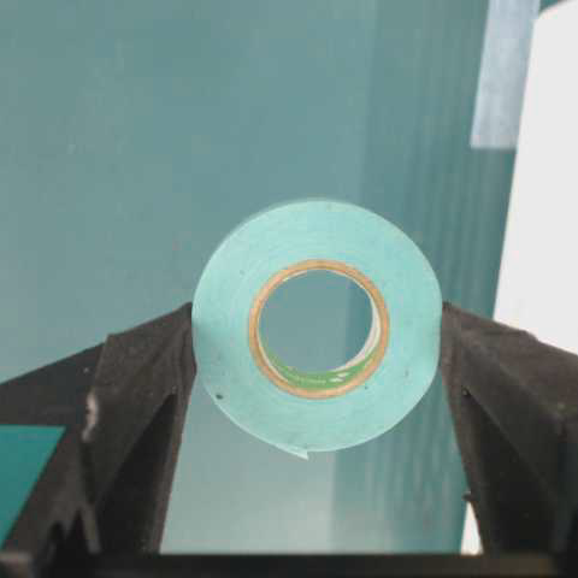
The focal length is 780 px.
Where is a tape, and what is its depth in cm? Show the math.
Position in the image: (302, 412)
Opposite edges: (317, 200), (317, 450)
Size in the image = 450 − 200 = 250 px
Actual size ≈ 5.3 cm
Depth = focal length × actual size ÷ size in the image = 780 × 5.3 ÷ 250 = 16.5 cm
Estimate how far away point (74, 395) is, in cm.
10.0
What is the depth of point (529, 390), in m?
0.105
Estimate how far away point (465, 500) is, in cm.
29.2
